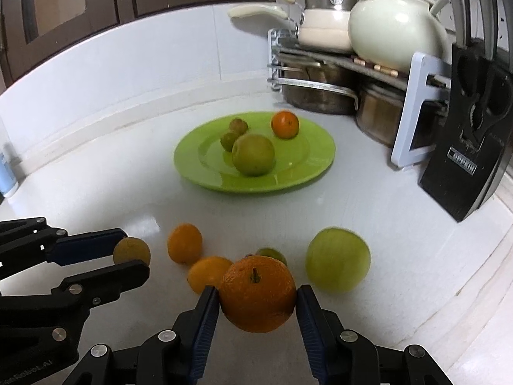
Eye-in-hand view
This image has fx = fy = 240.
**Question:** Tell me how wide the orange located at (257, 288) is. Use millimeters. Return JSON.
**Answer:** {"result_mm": 36}

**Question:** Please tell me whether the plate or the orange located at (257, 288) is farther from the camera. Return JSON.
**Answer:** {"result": "plate"}

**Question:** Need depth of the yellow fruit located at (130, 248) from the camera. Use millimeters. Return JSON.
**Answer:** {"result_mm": 127}

